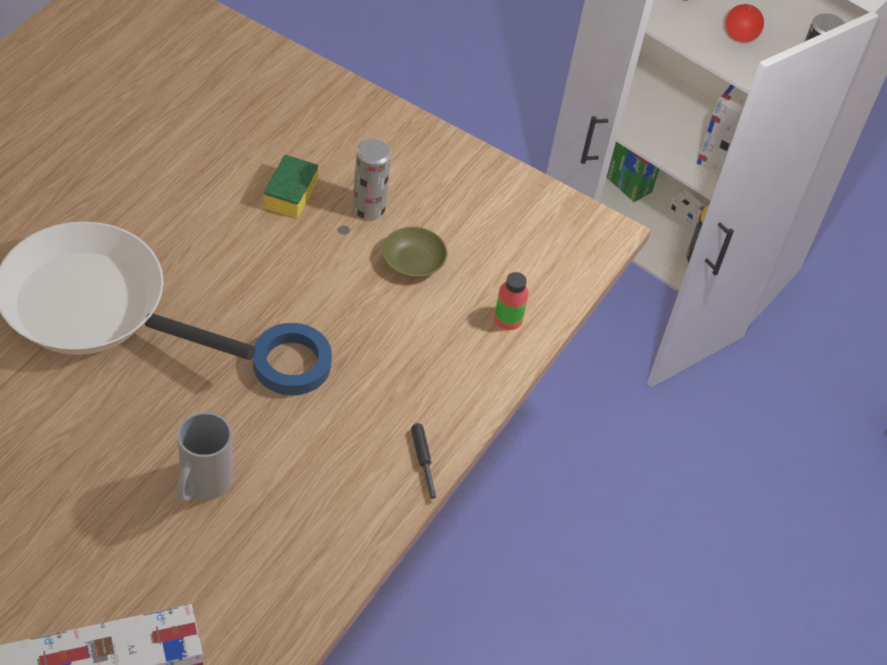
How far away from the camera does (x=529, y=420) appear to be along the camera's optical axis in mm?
3156

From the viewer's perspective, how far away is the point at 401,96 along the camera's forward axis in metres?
3.701

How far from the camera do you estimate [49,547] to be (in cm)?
202.0

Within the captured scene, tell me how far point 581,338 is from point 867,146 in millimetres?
987

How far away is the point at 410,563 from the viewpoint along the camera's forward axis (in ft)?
9.595

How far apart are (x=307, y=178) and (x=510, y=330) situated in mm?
406

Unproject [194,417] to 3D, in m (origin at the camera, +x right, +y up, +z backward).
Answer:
(-0.331, -0.114, -2.043)

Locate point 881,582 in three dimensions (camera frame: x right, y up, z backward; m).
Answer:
(0.857, -0.488, -3.005)

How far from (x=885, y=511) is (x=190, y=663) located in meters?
1.775

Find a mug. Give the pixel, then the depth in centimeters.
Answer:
[208, 468], 202.6 centimeters

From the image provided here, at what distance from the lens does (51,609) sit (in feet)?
6.452

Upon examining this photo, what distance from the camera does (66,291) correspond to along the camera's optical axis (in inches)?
89.59

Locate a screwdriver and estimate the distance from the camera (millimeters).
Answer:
(423, 454), 2146 millimeters

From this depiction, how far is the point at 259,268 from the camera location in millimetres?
2345

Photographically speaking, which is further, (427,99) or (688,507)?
(427,99)

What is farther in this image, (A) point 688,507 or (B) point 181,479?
(A) point 688,507

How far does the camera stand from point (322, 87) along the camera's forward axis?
8.531 feet

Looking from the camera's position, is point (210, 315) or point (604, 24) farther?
point (604, 24)

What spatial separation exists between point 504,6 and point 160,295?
1.957m
